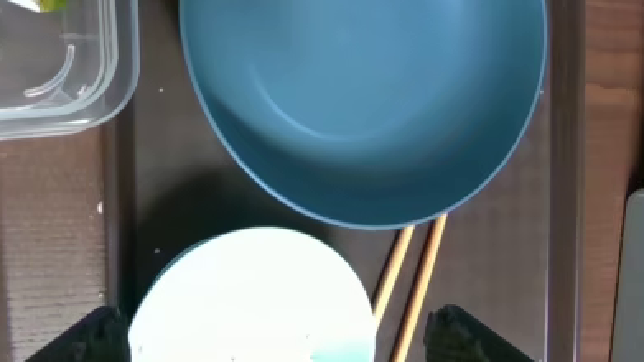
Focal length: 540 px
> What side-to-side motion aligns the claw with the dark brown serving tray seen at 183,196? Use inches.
left 1.8 inches
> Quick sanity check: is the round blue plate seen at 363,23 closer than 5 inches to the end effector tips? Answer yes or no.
no
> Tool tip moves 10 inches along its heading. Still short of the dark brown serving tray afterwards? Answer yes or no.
no
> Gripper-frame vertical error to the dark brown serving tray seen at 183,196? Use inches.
down 2.8 inches
